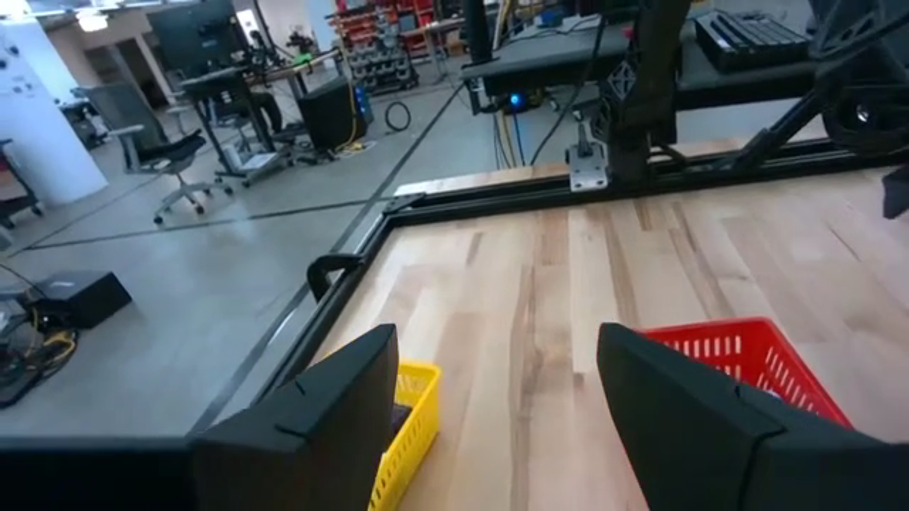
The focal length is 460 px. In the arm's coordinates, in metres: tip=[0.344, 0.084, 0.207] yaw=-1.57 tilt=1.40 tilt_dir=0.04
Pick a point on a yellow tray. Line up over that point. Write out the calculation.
Yellow tray: pixel (418, 375)
Going straight down, the gripper lands: below the image
Offset right in the image ≈ -0.086 m
Offset up in the image ≈ 0.182 m
Image right, in the arm's axes = (cos(yaw), sin(yaw)) = (cos(-1.57), sin(-1.57)) = (0.001, -1.000)
Image up, in the arm's axes = (-sin(yaw), cos(yaw)) = (1.000, 0.001)
Move = offset right · image right + offset up · image up = -0.086 · (0.001, -1.000) + 0.182 · (1.000, 0.001) = (0.182, 0.086) m
New position = tip + move = (0.344, 0.084) + (0.182, 0.086) = (0.526, 0.170) m
Distance to move = √(0.182² + 0.086²) = 0.201 m
Lined up already (within 0.02 m)? 0.201 ≥ 0.02, so no
